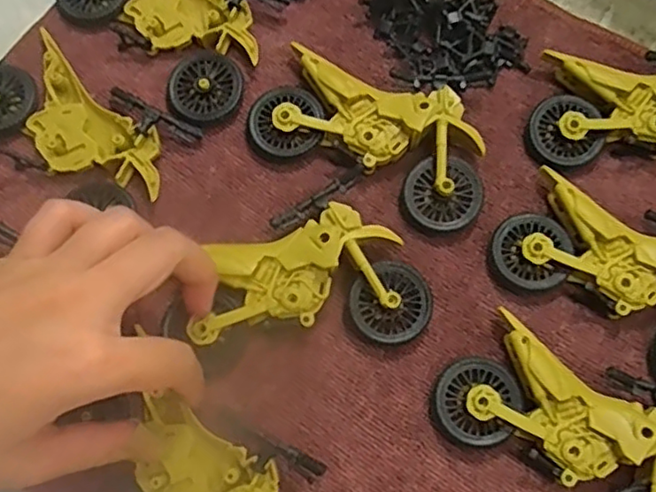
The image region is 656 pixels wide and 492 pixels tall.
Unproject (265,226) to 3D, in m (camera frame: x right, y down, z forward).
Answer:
(-0.030, -0.009, 0.300)

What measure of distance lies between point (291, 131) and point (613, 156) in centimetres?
16.1

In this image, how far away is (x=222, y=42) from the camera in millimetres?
319

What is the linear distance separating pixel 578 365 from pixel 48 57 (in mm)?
292

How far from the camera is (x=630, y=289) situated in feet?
0.916

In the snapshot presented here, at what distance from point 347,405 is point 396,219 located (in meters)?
0.091

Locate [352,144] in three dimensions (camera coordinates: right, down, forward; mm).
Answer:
(12, -48, 300)

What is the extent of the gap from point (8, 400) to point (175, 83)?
17.5 cm

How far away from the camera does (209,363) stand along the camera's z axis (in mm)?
279

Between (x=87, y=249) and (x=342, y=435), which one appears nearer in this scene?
(x=87, y=249)

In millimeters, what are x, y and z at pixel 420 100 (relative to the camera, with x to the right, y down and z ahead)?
(44, -69, 299)

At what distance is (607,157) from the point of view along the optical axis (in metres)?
0.315

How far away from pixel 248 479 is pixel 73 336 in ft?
0.316

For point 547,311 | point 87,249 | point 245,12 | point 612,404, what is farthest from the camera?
point 245,12

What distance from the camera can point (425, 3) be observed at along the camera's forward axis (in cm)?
32.1

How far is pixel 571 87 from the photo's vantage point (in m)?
0.318

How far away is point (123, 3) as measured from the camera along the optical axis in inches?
12.74

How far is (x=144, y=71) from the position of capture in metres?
0.323

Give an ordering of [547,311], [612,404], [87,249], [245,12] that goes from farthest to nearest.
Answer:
1. [245,12]
2. [547,311]
3. [612,404]
4. [87,249]

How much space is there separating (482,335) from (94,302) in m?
0.167

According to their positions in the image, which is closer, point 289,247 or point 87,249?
point 87,249

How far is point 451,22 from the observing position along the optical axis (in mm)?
322

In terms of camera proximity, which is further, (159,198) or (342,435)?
(159,198)
